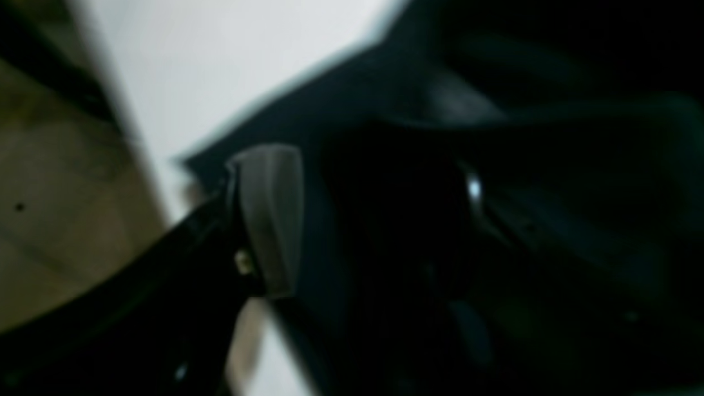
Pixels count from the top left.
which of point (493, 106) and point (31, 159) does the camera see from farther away Point (31, 159)
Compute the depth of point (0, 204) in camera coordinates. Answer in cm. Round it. 106 cm
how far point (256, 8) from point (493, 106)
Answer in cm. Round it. 13 cm
